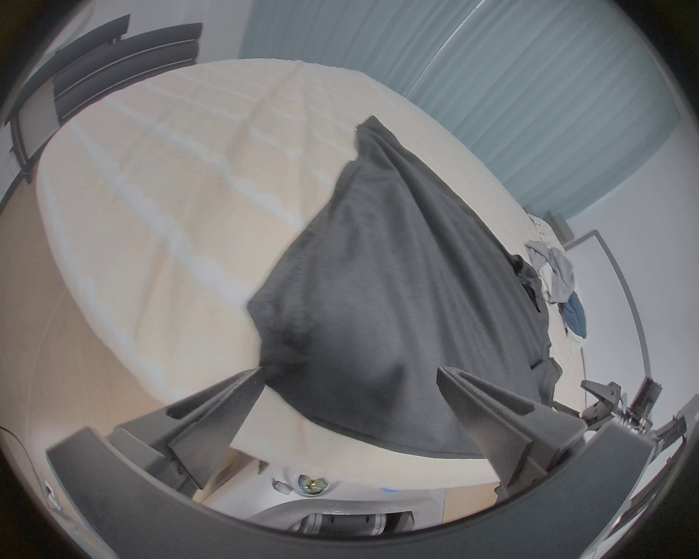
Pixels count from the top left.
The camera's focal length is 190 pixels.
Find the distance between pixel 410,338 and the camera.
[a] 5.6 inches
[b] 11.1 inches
[a]
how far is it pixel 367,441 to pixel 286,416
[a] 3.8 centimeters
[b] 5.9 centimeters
[b]
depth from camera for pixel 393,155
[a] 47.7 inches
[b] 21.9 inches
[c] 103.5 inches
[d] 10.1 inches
[d]
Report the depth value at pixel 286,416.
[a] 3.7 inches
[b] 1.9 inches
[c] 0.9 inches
[a]
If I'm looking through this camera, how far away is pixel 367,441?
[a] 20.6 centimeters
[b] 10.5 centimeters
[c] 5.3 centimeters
[b]
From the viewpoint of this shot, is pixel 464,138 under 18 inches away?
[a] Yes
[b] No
[b]
